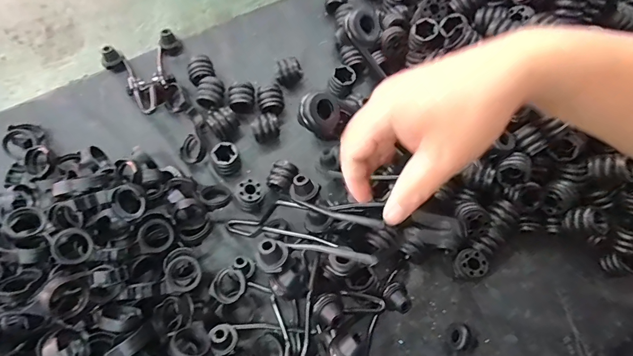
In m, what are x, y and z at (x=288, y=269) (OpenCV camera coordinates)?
(-0.029, 0.093, 0.379)

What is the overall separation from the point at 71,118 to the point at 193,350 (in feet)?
1.27

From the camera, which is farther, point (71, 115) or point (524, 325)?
point (71, 115)

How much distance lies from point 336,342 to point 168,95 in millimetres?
426

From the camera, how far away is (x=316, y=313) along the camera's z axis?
384 mm

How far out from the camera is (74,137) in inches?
21.15

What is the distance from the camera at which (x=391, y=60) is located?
0.56 metres

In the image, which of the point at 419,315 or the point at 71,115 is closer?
the point at 419,315

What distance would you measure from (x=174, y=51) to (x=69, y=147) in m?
0.21

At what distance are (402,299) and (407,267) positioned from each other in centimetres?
9.0

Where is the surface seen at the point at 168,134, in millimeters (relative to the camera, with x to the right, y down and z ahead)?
(-216, -64, 542)

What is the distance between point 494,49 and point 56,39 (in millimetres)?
682

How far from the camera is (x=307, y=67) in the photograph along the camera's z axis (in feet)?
1.97

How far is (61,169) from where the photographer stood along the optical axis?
0.49 metres

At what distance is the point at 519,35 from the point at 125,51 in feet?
1.95

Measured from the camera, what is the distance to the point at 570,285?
1.628 ft

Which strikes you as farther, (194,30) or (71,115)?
(194,30)

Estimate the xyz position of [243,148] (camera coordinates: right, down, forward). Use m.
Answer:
(-0.107, -0.043, 0.547)

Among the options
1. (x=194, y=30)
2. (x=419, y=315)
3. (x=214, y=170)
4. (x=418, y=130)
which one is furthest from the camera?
(x=194, y=30)

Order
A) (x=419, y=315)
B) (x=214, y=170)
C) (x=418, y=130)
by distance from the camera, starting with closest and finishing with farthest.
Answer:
1. (x=418, y=130)
2. (x=419, y=315)
3. (x=214, y=170)

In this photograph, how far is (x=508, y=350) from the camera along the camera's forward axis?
46.7 cm

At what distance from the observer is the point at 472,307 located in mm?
483

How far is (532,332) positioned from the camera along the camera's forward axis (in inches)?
18.68
